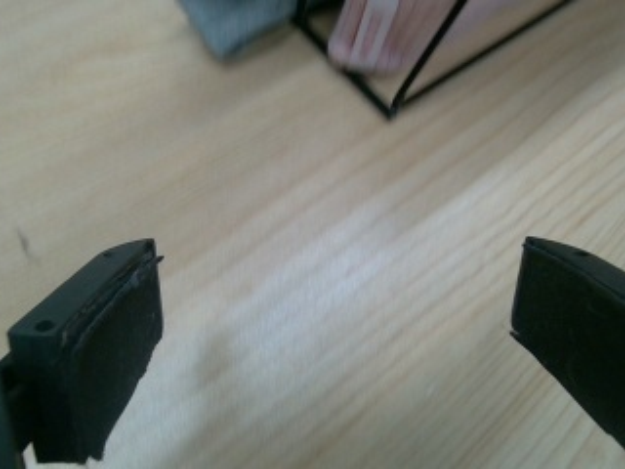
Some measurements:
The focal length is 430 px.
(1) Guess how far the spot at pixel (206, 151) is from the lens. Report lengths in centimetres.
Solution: That's 16.3cm.
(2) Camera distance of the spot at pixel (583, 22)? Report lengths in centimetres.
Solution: I'd say 19.8cm.
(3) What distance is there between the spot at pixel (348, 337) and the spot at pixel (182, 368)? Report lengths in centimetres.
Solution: Straight line: 5.4cm.
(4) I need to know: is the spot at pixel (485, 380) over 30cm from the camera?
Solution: no
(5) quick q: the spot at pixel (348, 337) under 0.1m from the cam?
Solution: no
